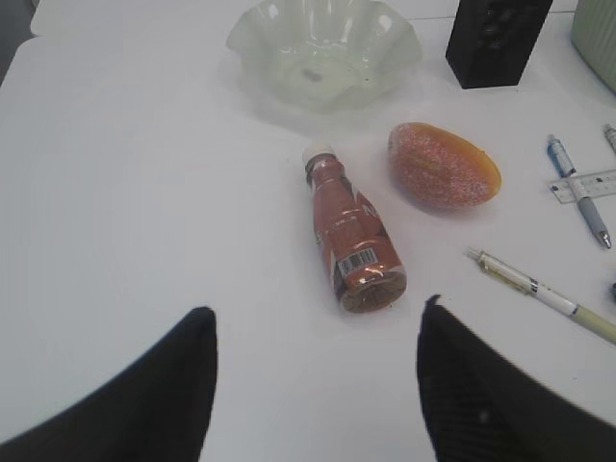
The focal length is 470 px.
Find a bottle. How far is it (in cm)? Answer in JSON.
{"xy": [353, 232], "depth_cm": 36.8}
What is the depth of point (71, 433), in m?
0.068
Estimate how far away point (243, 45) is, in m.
0.542
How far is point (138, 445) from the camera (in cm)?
7.0
